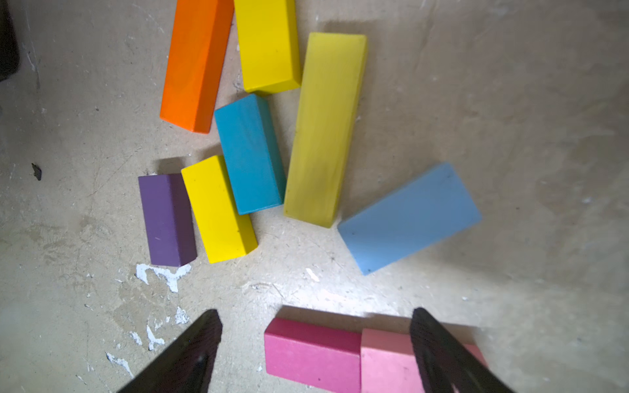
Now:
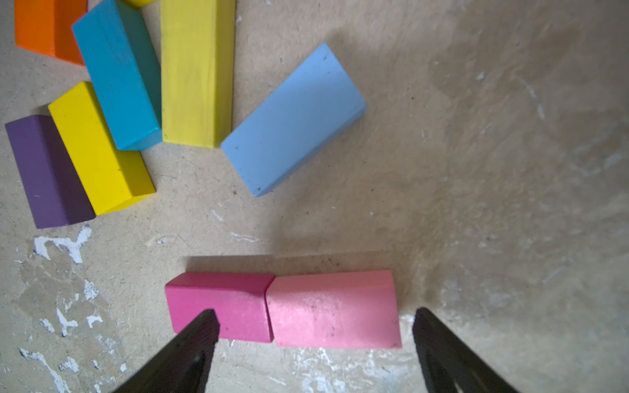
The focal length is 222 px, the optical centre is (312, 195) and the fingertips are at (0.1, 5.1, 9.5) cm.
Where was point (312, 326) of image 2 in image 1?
[401, 383]
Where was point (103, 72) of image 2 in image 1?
[236, 152]
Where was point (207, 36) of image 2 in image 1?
[338, 139]
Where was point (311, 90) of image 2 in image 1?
[432, 199]
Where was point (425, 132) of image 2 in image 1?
[526, 238]
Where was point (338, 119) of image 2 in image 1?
[454, 226]
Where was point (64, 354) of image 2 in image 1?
[147, 365]
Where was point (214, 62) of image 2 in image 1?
[341, 161]
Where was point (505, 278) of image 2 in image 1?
[593, 375]
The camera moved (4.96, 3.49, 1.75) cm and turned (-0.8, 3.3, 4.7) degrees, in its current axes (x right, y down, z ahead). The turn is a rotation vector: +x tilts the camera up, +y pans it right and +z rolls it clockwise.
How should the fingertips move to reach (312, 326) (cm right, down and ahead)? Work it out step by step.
Match in image 1: (401, 383)
Lens distortion: small
Corrected for the turn = (401, 383) rotated by (0.8, -3.3, -4.7) degrees = (400, 366)
Disparity in x = 400 − 312 = 88 px
Pixels from centre = 400 − 312 = 88 px
Depth = (focal length × move right − pixels from centre × move ahead) ÷ disparity = (222 × 4.96 − 88 × 1.75) ÷ 88 = (1101.12 − 154) ÷ 88 = 947.12 ÷ 88 = 10.8 cm
Right of the camera ≈ 0.0 cm
Down from the camera ≈ 5.9 cm
Offset = (right, down, depth) − fingertips = (0.0, 5.9, 10.8) − (0.1, 5.1, 9.5) = (-0.1, 0.8, 1.3) cm
Would closing now pinch that exact spot? maybe
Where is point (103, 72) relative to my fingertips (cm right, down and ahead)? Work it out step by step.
Match in image 1: (236, 152)
Lens distortion: small
Corrected for the turn = (236, 152) rotated by (0.8, -3.3, -4.7) degrees = (218, 155)
Disparity in x = 218 − 103 = 115 px
Pixels from centre = 218 − 312 = -94 px
Depth = (focal length × move right − pixels from centre × move ahead) ÷ disparity = (222 × 4.96 − (-94) × 1.75) ÷ 115 = (1101.12 − (-164.5)) ÷ 115 = 1265.62 ÷ 115 = 11.0 cm
Right of the camera ≈ -10.4 cm
Down from the camera ≈ -5.7 cm
Offset = (right, down, depth) − fingertips = (-10.4, -5.7, 11.0) − (0.1, 5.1, 9.5) = (-10.5, -10.8, 1.5) cm
Would closing now pinch that exact spot? no
